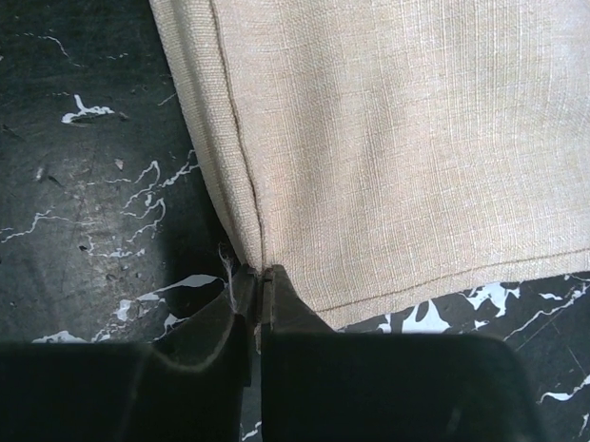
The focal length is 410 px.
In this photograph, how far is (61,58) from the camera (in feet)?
0.427

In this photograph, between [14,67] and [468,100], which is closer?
[14,67]

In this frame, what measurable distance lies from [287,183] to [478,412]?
0.405ft

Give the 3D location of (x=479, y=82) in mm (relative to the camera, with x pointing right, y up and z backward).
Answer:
(71, 53, -161)

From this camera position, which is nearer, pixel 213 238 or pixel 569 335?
pixel 213 238

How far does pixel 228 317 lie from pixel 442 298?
11.2 cm

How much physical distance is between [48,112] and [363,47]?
0.110 metres

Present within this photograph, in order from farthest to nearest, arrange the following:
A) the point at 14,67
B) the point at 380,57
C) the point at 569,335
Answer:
the point at 569,335
the point at 380,57
the point at 14,67

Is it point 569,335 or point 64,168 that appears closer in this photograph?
point 64,168

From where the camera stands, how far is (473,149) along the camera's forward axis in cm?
16.6

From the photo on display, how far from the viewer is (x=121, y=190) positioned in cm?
13.9

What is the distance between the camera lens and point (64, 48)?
0.130 metres

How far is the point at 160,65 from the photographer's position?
0.137 metres

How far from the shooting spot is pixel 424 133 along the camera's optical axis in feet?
0.523

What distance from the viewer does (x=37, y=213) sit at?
5.28 inches

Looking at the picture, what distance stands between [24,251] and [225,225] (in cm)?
6.8

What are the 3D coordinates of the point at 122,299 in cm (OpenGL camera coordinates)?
(-6.1, -2.8, -14.4)

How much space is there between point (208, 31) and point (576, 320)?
0.199 metres

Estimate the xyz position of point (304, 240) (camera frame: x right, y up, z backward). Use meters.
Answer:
(0.004, -0.007, -0.154)

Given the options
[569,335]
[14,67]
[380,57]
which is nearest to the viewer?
[14,67]

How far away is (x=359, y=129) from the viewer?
153 millimetres

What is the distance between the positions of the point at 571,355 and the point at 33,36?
25.3cm

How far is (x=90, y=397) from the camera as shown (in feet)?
0.097
